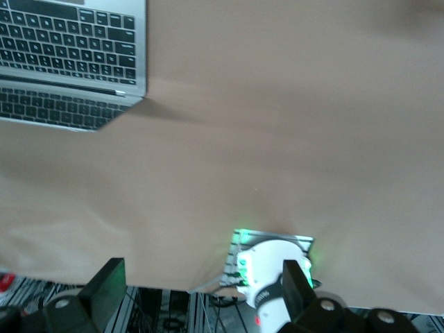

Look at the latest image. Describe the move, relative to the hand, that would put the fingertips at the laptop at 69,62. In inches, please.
Seen from the gripper's frame, the fingertips reach the laptop at 69,62 by moving 9.0 inches to the left, 7.6 inches up and 11.1 inches forward.

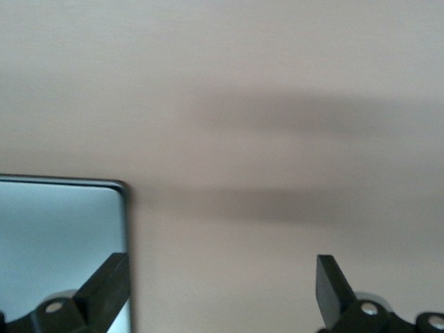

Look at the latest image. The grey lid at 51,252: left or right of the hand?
With the gripper as reference, the grey lid at 51,252 sits to the left.

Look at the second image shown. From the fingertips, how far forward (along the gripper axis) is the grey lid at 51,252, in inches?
The approach-axis offset between the TCP and the grey lid at 51,252 is 4.9 inches.

